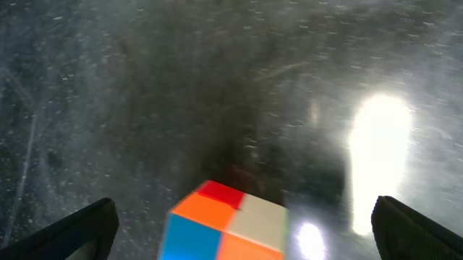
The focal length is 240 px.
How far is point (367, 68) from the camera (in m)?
0.12
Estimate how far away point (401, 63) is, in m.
0.12
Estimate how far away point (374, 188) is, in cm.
12.8
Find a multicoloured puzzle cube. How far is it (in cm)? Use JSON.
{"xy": [227, 224], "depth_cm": 10.6}
